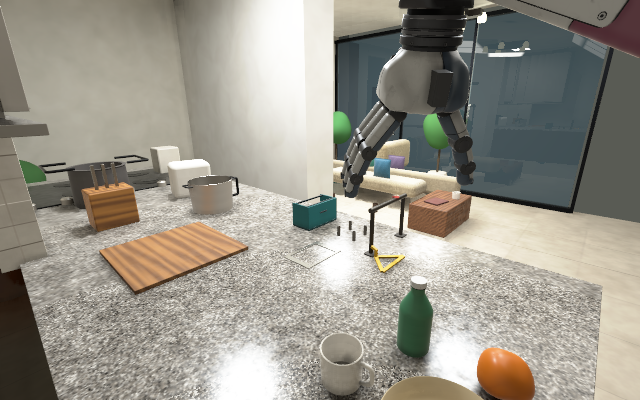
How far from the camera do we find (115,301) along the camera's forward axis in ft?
3.608

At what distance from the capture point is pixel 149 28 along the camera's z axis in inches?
160.59

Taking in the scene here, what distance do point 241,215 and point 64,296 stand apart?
962mm

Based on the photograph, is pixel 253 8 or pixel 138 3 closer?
pixel 253 8

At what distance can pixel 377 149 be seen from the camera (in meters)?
0.333

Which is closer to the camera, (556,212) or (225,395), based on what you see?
(225,395)

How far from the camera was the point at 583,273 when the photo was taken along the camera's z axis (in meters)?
2.957

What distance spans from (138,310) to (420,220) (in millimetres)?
3443

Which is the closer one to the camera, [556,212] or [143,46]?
[143,46]

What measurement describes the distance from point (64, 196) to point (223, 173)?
2117 millimetres

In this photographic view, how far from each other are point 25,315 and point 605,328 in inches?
175.48

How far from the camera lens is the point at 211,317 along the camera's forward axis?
1.011 m

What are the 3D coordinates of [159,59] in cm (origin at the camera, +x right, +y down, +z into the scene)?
(-222.8, -195.0, 423.8)

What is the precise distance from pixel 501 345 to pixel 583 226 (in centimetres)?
436.7

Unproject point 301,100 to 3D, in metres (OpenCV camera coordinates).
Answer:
(-0.182, -0.979, 3.003)

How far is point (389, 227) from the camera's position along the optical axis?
1.730 metres

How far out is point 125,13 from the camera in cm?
385.7

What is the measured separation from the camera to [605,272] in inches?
116.92

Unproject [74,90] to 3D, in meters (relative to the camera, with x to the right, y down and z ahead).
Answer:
(-2.927, -1.306, 3.641)

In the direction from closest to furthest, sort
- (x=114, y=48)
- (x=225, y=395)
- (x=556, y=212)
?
(x=225, y=395) → (x=114, y=48) → (x=556, y=212)

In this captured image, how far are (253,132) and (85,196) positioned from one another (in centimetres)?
216.7

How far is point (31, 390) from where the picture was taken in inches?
70.78

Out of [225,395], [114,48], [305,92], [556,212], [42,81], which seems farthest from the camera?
[556,212]
